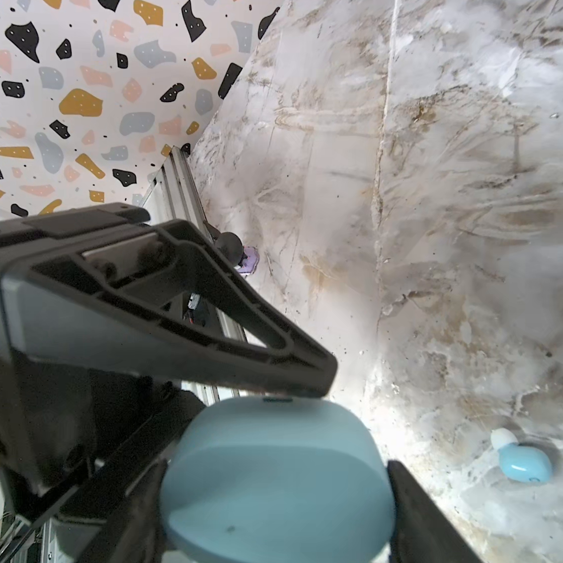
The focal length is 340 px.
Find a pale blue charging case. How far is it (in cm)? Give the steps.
Pixel: (278, 498)
Edge pixels: (162, 483), (392, 492)
Span in the image = sqrt((392 - 162)**2 + (492 - 483)**2) = 230 px
Physical span ~ 5.5 cm
Depth = focal length * physical span / span in the image = 340 * 5.5 / 230 = 8.1 cm
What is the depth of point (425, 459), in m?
0.207
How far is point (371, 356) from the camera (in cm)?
24.9
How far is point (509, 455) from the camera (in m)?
0.169
